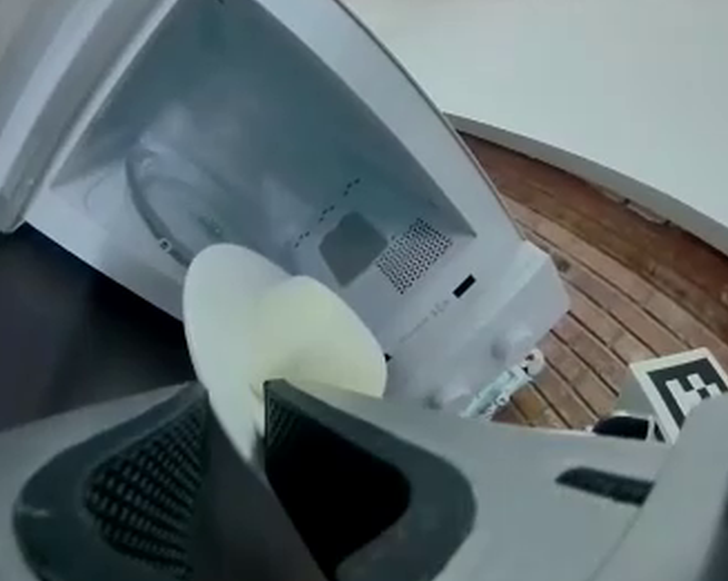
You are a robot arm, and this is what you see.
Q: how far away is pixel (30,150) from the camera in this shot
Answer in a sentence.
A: The range from the camera to pixel (30,150) is 9.9 cm.
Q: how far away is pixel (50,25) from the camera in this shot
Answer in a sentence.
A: The range from the camera to pixel (50,25) is 6.3 cm.
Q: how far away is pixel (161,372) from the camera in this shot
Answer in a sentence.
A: The range from the camera to pixel (161,372) is 20.0 cm.
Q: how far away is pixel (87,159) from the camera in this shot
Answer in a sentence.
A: The range from the camera to pixel (87,159) is 19.9 cm.
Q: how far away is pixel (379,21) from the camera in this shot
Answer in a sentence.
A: The range from the camera to pixel (379,21) is 194.7 cm.
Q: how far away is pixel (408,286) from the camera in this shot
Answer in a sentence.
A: The range from the camera to pixel (408,286) is 32.2 cm.
